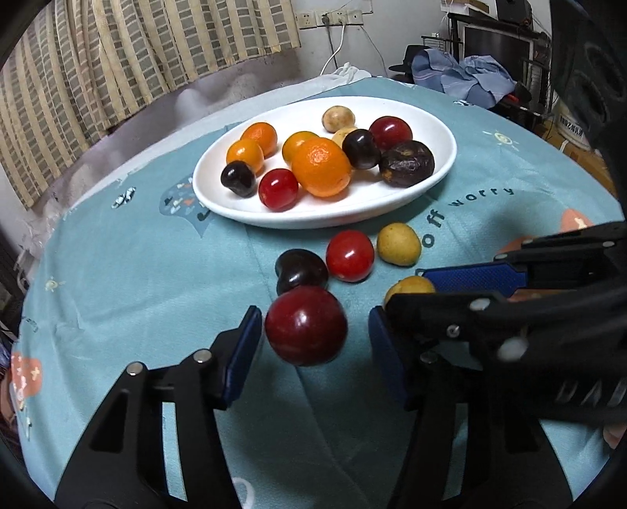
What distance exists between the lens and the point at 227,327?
132 mm

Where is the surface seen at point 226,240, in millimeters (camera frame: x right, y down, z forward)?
(-66, -6, 175)

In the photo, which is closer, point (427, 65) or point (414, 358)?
point (414, 358)

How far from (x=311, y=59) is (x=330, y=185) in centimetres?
104.5

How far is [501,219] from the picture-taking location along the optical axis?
0.459 ft

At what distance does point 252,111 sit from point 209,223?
1.114 ft

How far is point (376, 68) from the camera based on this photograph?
0.95 meters

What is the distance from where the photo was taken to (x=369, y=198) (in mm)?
176

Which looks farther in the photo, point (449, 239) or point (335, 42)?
point (335, 42)

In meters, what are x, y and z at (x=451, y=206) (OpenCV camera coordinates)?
(0.104, -0.031, 0.158)

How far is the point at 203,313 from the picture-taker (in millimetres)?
141

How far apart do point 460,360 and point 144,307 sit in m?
0.21

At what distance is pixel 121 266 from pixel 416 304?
10.07 inches

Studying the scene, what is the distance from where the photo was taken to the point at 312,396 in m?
0.10

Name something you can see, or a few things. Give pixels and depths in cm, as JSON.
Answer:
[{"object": "dark red plum", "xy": [306, 325], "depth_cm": 9.4}, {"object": "near-black cherry", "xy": [301, 270], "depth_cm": 12.8}, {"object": "red cherry tomato", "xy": [349, 255], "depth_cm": 13.0}, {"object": "wrinkled dark passion fruit", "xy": [407, 162], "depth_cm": 16.0}, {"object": "white oval plate", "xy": [439, 172], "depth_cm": 13.9}, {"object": "teal tablecloth", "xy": [148, 274], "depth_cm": 17.2}]

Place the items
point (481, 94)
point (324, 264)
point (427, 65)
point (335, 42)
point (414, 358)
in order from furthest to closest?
point (335, 42) → point (427, 65) → point (481, 94) → point (324, 264) → point (414, 358)

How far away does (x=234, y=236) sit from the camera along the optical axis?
175 millimetres

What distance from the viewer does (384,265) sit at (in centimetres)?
14.3
